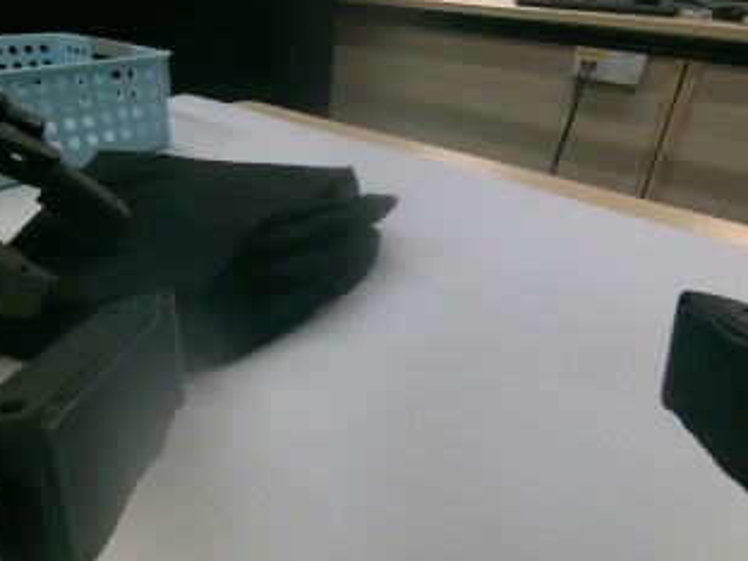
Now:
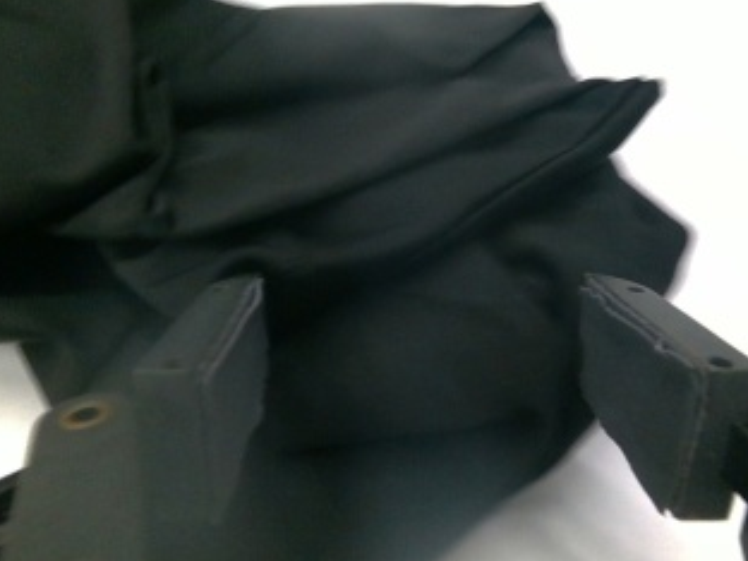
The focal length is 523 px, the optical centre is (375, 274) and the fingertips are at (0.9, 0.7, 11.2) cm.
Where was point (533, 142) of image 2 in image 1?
[339, 214]
